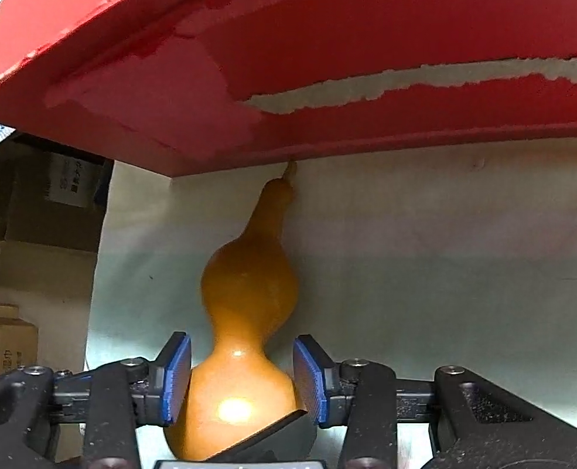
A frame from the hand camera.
How far do you reckon pixel x=391, y=78 is from pixel x=107, y=234? [centimeters] Just the number.
Answer: 22
From the camera's point of view, which is nearer: pixel x=391, y=78 or pixel x=107, y=234?
Answer: pixel x=391, y=78
How far is pixel x=176, y=176 from me, looking through this camera? [centimeters] Just the number.
Answer: 24
What distance is pixel x=420, y=334 from the camera at? [centimeters] Just the number.
Answer: 16
What's the length of the vector from pixel x=501, y=380 to pixel x=560, y=302? [centimeters] Just the number.
Answer: 3
does pixel x=379, y=303 sit closer to the lens than pixel x=560, y=302 does
(yes/no)
Answer: no
Depth reading at pixel x=501, y=380? [centimeters] Just the number.
Answer: 14
Estimate the true distance between pixel x=176, y=176 and pixel x=379, y=303. [centimeters] Just the number.
Answer: 13
